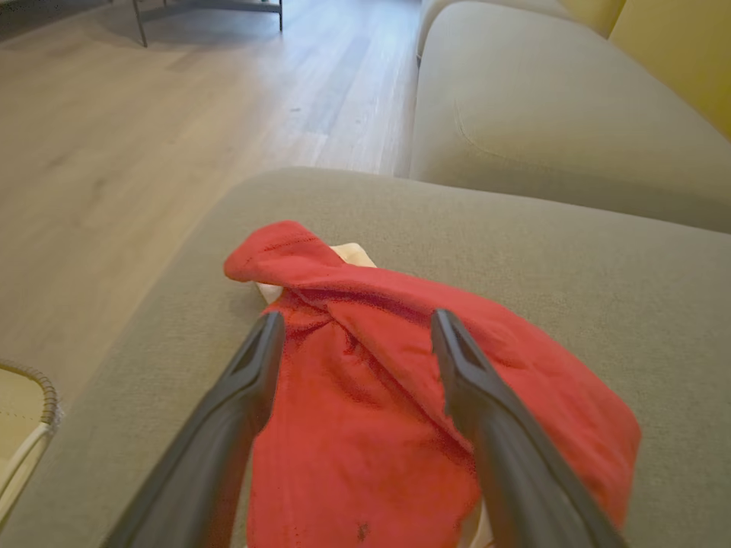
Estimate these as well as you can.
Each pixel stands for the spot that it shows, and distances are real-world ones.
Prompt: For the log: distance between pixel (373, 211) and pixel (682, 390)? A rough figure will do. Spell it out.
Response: Twenty-six centimetres

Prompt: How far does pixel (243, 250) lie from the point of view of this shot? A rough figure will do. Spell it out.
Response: Twenty-four centimetres

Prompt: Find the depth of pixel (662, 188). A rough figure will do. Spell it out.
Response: Fifty-four centimetres

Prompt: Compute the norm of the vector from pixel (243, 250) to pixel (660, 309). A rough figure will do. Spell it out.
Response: Thirty-one centimetres

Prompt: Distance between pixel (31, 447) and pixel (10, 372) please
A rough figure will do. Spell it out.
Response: Eleven centimetres

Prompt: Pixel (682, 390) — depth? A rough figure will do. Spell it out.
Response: Twenty-three centimetres

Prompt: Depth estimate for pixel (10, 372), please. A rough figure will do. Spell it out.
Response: Forty-one centimetres

